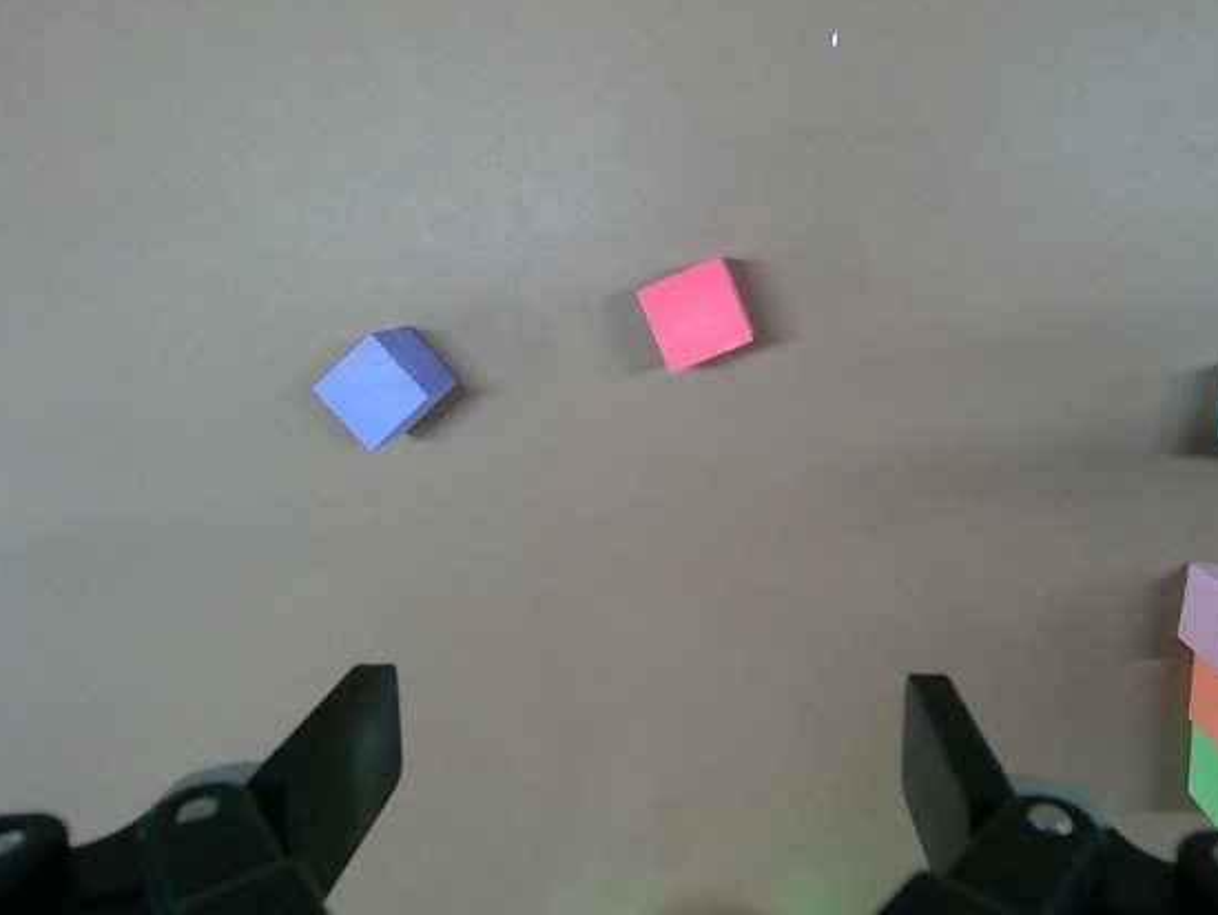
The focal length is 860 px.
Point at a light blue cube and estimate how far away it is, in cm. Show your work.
Location: (382, 388)
Edge pixels: (346, 422), (427, 347)
Size in the image = √((427 - 346)² + (422 - 347)²) = 110 px
Physical size ≈ 7.7 cm
Distance from the camera = focal length × physical size / size in the image = 860 × 7.7 / 110 = 60.2 cm
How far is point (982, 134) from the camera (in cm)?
59.2
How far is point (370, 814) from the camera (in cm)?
13.9
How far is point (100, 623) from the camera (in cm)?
69.4
